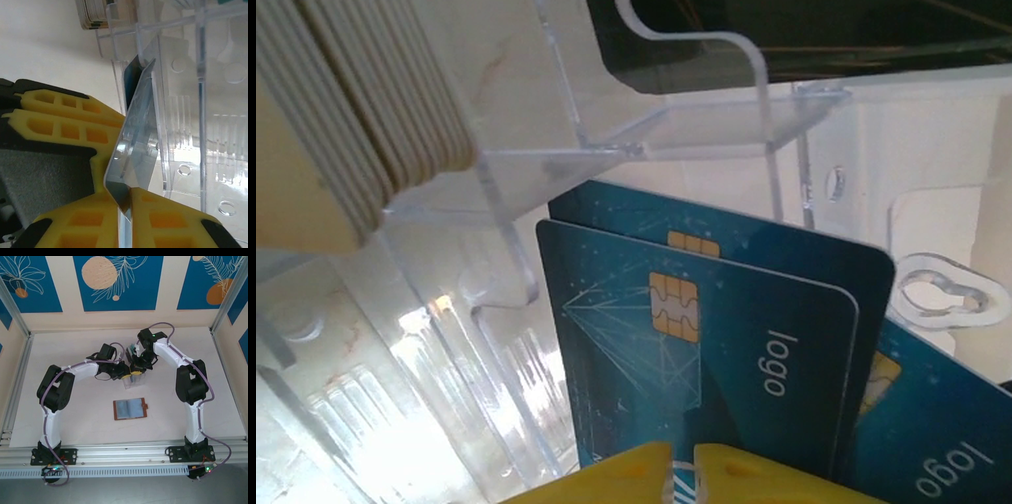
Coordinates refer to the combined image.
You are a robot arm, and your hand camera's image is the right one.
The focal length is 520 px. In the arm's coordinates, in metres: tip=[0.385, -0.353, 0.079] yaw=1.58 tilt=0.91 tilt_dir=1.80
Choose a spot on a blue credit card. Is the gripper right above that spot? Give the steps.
Blue credit card: pixel (611, 354)
Going straight down, the gripper lands at: (504, 376)
Error right in the picture ≈ -0.007 m (measured in the arm's xy plane; from this camera angle, the point appears right of the landing spot)
Error up in the picture ≈ 0.022 m
Picture right, in the arm's axes = (cos(yaw), sin(yaw)) = (cos(1.58), sin(1.58)) = (-0.009, 1.000)
Picture up, in the arm's axes = (-sin(yaw), cos(yaw)) = (-1.000, -0.009)
Move = error right × picture right + error up × picture up = -0.007 × (-0.009, 1.000) + 0.022 × (-1.000, -0.009) = (-0.022, -0.007) m
Goal = tip + move = (0.385, -0.353) + (-0.022, -0.007) = (0.363, -0.360) m
Distance to move = √((-0.022)² + (-0.007)²) = 0.023 m
Lined up (within 0.02 m)? 0.023 ≥ 0.02, so no
